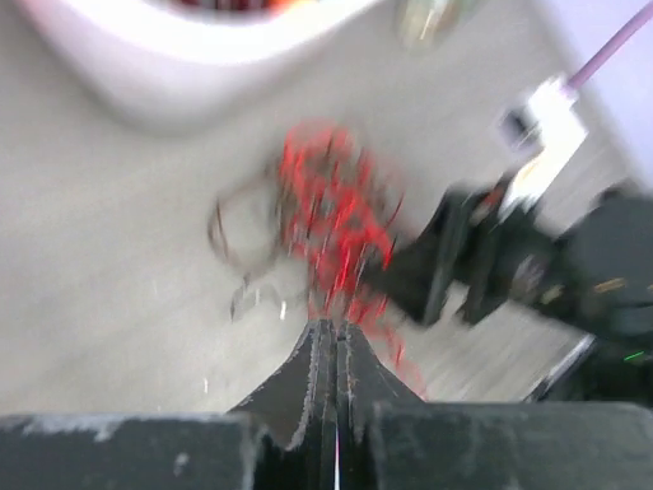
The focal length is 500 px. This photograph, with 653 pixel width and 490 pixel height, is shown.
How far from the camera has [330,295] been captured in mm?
402

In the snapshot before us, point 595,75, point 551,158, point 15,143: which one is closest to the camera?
point 551,158

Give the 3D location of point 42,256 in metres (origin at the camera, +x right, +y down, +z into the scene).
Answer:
(-0.183, 0.008, 0.328)

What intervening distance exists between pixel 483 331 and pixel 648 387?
150 mm

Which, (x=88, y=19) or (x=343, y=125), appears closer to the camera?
(x=88, y=19)

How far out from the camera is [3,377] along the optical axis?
0.301 m

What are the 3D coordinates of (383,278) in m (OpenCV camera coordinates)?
(0.043, 0.025, 0.375)

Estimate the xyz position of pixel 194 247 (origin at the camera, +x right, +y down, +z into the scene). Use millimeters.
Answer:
(-96, 2, 369)

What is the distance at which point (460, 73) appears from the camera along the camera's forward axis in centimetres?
53.3

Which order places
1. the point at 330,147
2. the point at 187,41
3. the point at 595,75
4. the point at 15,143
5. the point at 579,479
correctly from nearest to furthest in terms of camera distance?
the point at 579,479 < the point at 187,41 < the point at 15,143 < the point at 330,147 < the point at 595,75

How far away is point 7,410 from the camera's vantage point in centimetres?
29.8

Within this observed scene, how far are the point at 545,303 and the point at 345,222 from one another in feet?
0.591

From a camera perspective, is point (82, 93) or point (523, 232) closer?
point (523, 232)

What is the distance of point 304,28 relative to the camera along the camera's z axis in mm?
293

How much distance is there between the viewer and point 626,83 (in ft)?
2.067

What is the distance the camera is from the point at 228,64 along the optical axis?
311 millimetres

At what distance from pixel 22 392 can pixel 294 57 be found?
0.307 m

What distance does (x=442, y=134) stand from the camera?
0.499 metres

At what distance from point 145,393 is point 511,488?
1.108 feet

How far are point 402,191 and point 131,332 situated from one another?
25.9cm

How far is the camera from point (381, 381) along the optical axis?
93mm

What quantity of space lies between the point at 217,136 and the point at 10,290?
18.0 centimetres
